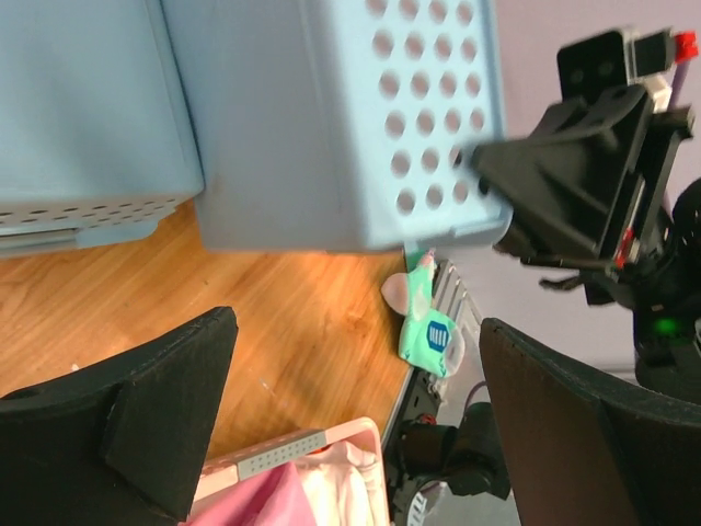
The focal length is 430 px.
If I drew a straight line from the spot at pixel x=647, y=382 to the spot at pixel x=500, y=490, how long would it be (cm)? Roughly is fine. Tell me briefly.
It's about 21 cm.

If I drew a straight line from the spot at pixel x=554, y=402 to the spot at pixel x=668, y=148, how long would it be (cm)? Roughly is fine. Tell me briefly.
It's about 19 cm.

If I drew a straight line from the spot at pixel x=176, y=355 to the spot at pixel x=654, y=184, how long would it be (cm)? Roughly is fine. Tell me briefly.
It's about 23 cm.

please estimate depth for the spot at pixel x=370, y=237
Give it in cm. Roughly is fine. Tell me briefly.
I'd say 15 cm.

Need depth of the spot at pixel x=647, y=382 from the camera. Give it in cm. Roughly is fine. Tell me briefly.
Roughly 28 cm.

Need the farther of the spot at pixel x=176, y=355 and the spot at pixel x=668, y=148 from the camera. Tell me briefly.
Farther: the spot at pixel x=668, y=148

